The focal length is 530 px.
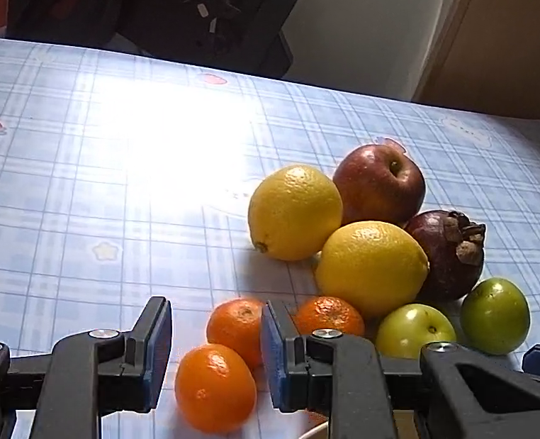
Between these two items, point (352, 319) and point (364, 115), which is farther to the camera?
point (364, 115)

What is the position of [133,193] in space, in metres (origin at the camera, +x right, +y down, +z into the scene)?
(-0.090, -0.017, 0.345)

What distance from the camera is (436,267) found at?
31.7cm

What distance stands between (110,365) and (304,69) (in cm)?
138.8

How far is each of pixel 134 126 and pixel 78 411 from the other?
0.35 meters

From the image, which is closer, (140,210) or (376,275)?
(376,275)

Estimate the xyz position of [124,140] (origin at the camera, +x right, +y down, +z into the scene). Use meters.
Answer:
(-0.109, -0.059, 0.385)

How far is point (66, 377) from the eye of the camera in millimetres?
83

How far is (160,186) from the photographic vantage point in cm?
35.7

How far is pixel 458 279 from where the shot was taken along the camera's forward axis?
1.039 feet

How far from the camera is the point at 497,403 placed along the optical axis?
0.09 m

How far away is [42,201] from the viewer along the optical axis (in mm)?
315

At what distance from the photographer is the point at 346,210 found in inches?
14.00

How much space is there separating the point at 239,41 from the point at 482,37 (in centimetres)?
55.9

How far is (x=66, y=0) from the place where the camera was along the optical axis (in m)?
1.08

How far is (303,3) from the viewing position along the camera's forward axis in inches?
51.30

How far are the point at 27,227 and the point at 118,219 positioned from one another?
0.06 metres

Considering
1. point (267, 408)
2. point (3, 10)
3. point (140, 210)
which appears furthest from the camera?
point (3, 10)

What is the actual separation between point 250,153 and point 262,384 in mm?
205

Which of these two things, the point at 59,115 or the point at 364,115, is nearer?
the point at 59,115

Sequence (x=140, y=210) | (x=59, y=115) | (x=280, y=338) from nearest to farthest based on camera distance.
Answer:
1. (x=280, y=338)
2. (x=140, y=210)
3. (x=59, y=115)

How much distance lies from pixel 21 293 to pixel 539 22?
2.269ft

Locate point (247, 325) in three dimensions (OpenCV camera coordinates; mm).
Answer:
(-10, 52, 259)
